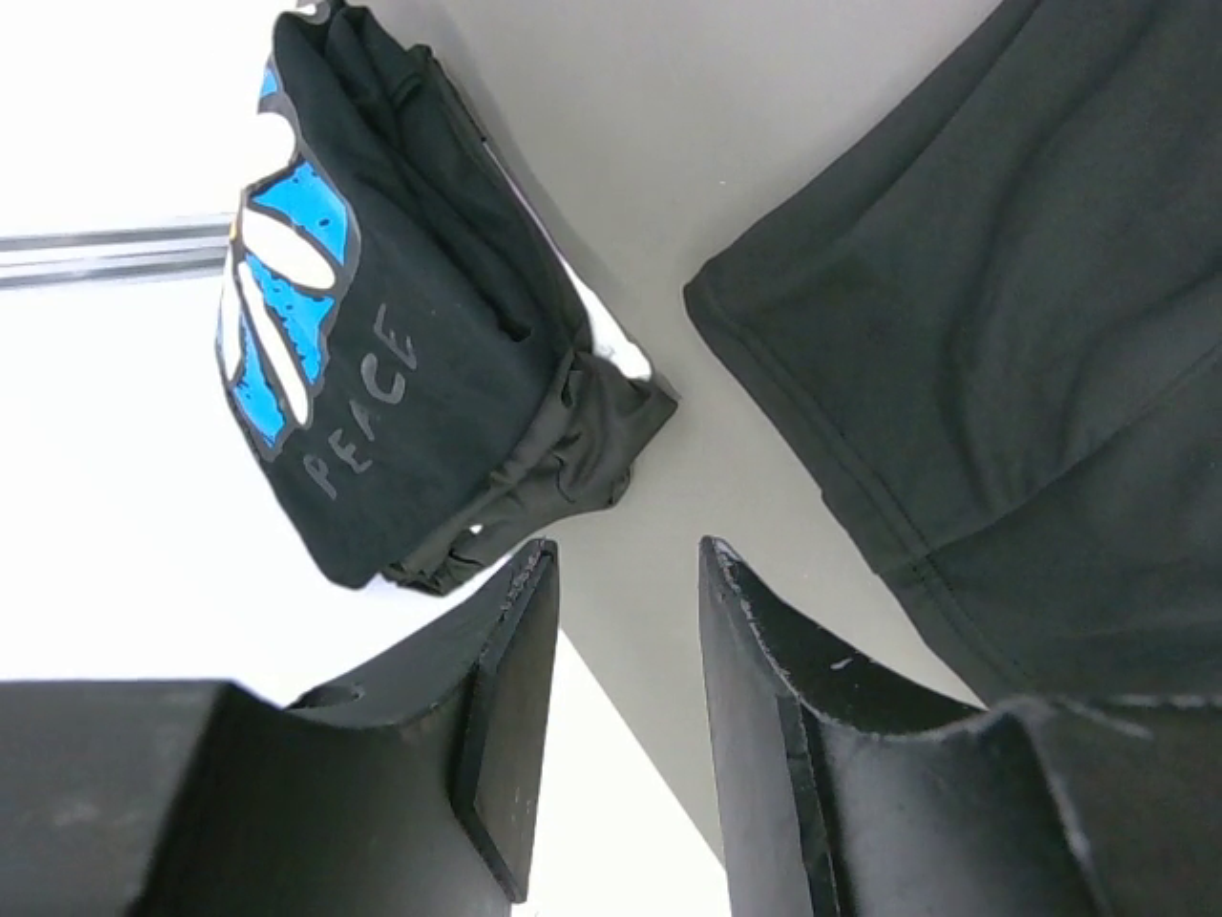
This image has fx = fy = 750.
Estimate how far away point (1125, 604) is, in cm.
22.6
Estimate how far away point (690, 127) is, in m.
0.282
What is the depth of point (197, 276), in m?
0.502
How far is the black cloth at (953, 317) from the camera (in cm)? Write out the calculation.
True size: about 19.4 cm
Opposite edges: (953, 54), (953, 665)
Size in pixels = 665 - 54 = 611 px
Distance = focal length * true size / size in pixels = 750 * 19.4 / 611 = 23.8 cm
